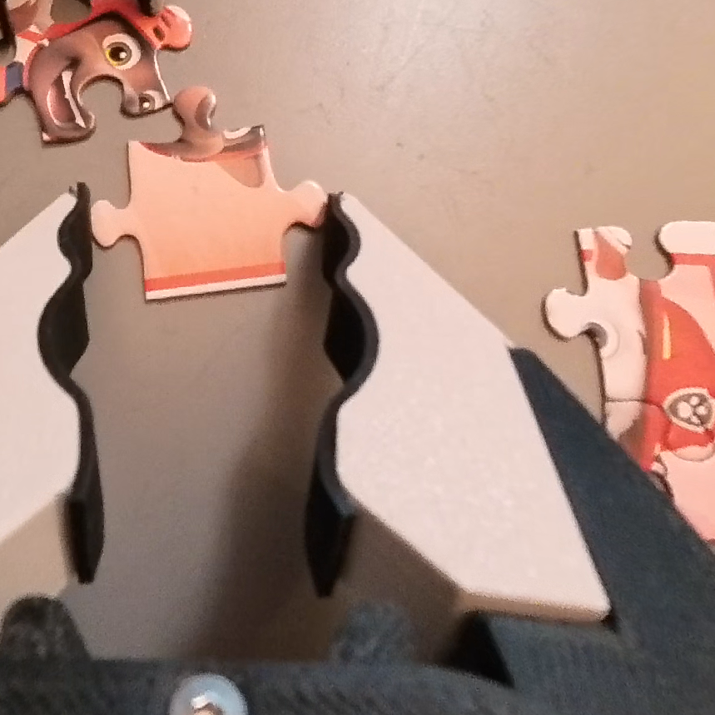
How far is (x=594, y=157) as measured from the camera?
0.171 meters

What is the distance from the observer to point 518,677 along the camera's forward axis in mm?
65

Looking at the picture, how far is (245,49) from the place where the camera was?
0.155 meters

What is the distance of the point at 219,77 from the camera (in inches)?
6.01

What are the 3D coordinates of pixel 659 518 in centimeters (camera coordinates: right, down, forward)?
(2.9, 1.5, 8.1)

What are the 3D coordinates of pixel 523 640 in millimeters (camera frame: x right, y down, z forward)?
(13, 24, 68)

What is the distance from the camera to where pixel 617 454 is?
8.7 centimetres

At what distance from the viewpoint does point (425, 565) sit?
2.81 inches

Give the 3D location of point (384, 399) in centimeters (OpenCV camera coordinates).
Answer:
(0.2, 0.4, 8.7)

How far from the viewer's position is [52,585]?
0.071 m

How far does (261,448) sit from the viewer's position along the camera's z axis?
0.146m

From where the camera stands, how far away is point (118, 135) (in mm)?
146
